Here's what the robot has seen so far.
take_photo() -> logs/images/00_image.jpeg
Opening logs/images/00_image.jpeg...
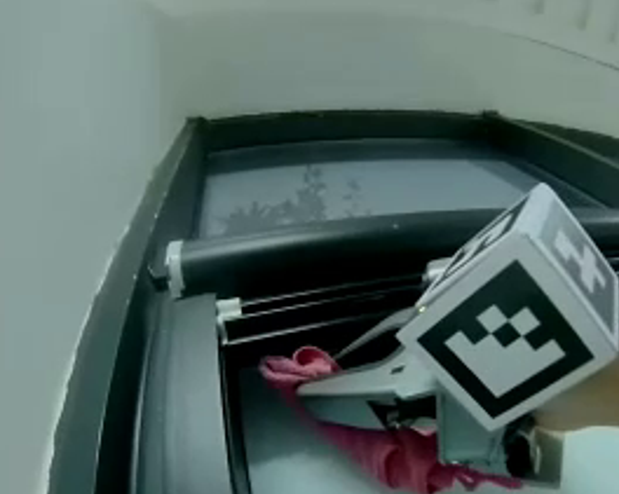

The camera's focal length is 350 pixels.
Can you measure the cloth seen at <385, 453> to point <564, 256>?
Approximately 15.3 cm.
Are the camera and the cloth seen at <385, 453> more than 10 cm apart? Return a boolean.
True
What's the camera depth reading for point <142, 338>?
Approximately 22.8 cm.
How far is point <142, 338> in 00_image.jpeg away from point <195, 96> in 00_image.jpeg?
Approximately 94.5 cm.
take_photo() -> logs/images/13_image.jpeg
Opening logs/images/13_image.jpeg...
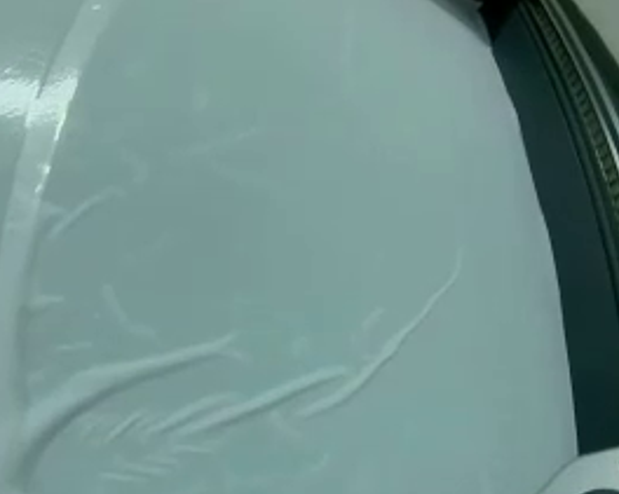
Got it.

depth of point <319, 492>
Approximately 12.4 cm.
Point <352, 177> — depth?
Approximately 21.3 cm.
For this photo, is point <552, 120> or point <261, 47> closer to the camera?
Point <261, 47>.
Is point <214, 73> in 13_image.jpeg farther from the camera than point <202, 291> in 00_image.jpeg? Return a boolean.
False
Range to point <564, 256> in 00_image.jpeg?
Approximately 11.6 cm.
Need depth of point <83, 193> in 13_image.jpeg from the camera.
Approximately 14.0 cm.
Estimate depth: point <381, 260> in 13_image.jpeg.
Approximately 19.6 cm.
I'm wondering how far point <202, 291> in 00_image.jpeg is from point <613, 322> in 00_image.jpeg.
Approximately 25.4 cm.
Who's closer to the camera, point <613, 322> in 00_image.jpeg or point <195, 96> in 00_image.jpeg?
Point <613, 322> in 00_image.jpeg.
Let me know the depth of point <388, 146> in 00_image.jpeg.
Approximately 108.2 cm.
